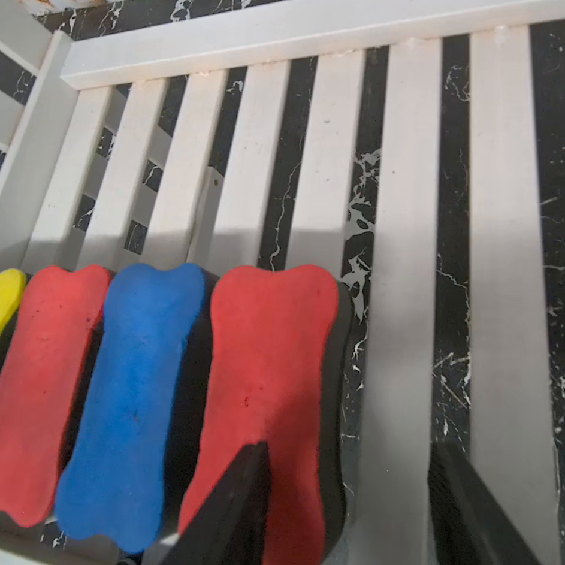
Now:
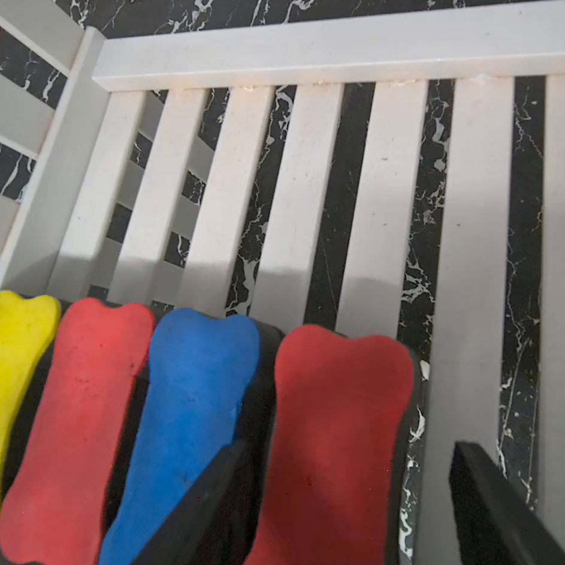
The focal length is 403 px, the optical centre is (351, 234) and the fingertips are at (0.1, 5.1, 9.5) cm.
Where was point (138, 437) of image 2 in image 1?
[92, 382]
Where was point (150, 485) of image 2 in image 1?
[102, 425]
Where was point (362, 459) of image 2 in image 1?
[294, 376]
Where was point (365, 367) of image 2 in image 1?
[293, 293]
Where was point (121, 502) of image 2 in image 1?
[76, 444]
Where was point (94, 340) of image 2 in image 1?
[54, 302]
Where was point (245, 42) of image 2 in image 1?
[197, 30]
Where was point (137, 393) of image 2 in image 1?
[92, 344]
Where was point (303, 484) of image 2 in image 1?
[240, 405]
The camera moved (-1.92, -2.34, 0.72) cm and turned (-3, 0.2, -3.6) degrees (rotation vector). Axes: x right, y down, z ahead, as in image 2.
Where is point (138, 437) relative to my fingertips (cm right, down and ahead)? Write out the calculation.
Same point in image 1: (92, 382)
Lens distortion: small
Without the rotation = (92, 382) rotated by (3, -0.2, 3.6) degrees = (86, 343)
Disparity in y = 343 - 437 = -94 px
Pixels from centre = 343 - 234 = 109 px
Depth = (focal length × move down - pixels from centre × move ahead) / disparity = (403 × (-2.34) - 109 × 0.72) / (-94) = (-943.02 - 78.48) / (-94) = -1021.5 / (-94) = 10.9 cm
Right of the camera ≈ -5.8 cm
Down from the camera ≈ 5.1 cm
Offset = (right, down, depth) - fingertips = (-5.8, 5.1, 10.9) - (0.1, 5.1, 9.5) = (-5.9, 0.0, 1.4) cm
Would the fingertips close on that exact spot? no
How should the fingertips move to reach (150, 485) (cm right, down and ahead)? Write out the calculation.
Same point in image 1: (102, 425)
Lens distortion: small
Without the rotation = (102, 425) rotated by (3, -0.2, 3.6) degrees = (95, 385)
Disparity in y = 385 - 485 = -100 px
Pixels from centre = 385 - 234 = 151 px
Depth = (focal length × move down - pixels from centre × move ahead) / disparity = (403 × (-2.34) - 151 × 0.72) / (-100) = (-943.02 - 108.72) / (-100) = -1051.74 / (-100) = 10.5 cm
Right of the camera ≈ -5.2 cm
Down from the camera ≈ 6.1 cm
Offset = (right, down, depth) - fingertips = (-5.2, 6.1, 10.5) - (0.1, 5.1, 9.5) = (-5.3, 1.0, 1.0) cm
Would the fingertips close on that exact spot? no
